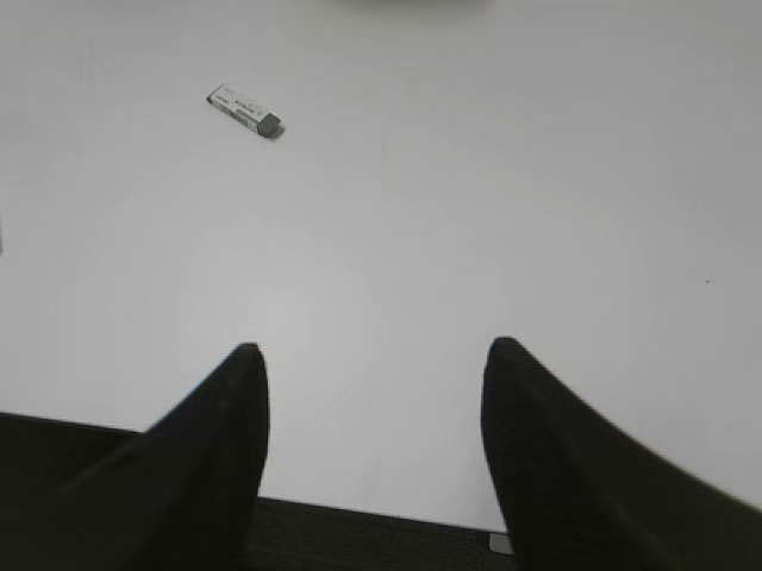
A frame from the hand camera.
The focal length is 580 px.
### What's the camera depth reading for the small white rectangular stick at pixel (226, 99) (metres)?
0.422

